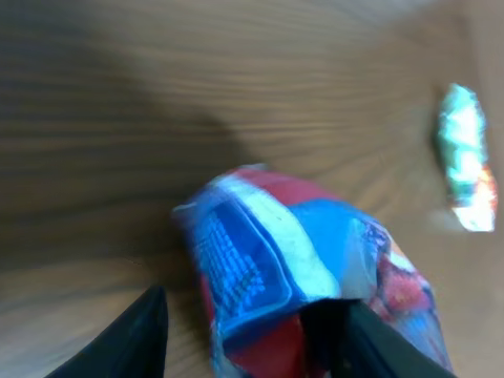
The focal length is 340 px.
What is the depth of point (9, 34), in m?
0.134
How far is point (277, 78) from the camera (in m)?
0.242
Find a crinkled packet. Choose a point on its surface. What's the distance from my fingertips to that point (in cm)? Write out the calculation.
Where the fingertips would meet: pixel (238, 312), depth ~ 9.5 cm
Crinkled packet: pixel (471, 185), depth ~ 42.3 cm
Ahead = object depth - fingertip depth = 42.3 - 9.5 = 32.8 cm
Right of the fingertips ~ 29.2 cm
Down from the fingertips ~ -3.8 cm
Distance = sqrt(ahead**2 + right**2 + down**2) = sqrt(32.8**2 + 29.2**2 + (-3.8)**2) = 44.1 cm
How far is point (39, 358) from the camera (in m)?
0.126
